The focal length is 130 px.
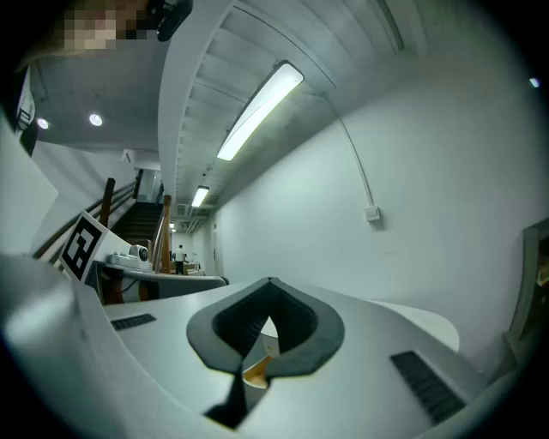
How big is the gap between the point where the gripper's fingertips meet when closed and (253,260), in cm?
186.0

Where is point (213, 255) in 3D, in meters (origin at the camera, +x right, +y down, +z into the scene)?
(-1.854, 1.186, 3.694)

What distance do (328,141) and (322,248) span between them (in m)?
0.92

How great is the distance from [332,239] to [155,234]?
6.392ft

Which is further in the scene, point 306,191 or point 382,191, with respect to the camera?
point 306,191

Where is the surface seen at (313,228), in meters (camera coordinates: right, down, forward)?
(0.348, 0.097, 1.102)

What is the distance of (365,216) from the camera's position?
2.424 ft

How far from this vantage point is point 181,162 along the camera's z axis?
70.49 inches

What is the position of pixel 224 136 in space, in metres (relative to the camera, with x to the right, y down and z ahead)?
(-0.647, -1.060, 1.488)

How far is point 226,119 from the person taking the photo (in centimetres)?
123.7

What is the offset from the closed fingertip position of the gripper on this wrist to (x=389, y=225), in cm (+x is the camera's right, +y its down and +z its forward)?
(72.8, 0.1, 54.9)

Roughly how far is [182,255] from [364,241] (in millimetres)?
6530

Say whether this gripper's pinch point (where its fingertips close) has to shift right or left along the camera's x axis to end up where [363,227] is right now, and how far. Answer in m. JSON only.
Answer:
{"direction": "right", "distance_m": 0.619}

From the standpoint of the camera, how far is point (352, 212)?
2.777ft

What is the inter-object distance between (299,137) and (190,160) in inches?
68.10

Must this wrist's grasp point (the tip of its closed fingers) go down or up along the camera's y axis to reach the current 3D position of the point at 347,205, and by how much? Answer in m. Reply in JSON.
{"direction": "up", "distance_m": 0.141}

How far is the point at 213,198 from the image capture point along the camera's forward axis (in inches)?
138.86

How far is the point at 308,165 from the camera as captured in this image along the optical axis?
116.9 cm

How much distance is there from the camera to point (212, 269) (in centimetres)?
384.6

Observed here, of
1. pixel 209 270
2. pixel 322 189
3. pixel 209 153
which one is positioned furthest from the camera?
pixel 209 270

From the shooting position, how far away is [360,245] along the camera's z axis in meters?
0.79

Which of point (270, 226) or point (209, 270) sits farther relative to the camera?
point (209, 270)

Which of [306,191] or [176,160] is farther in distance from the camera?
[176,160]

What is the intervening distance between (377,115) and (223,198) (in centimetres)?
313.0

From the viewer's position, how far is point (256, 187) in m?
1.89

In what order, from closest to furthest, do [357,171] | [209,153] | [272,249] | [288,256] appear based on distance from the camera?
[357,171] → [288,256] → [272,249] → [209,153]

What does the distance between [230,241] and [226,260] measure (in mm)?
548
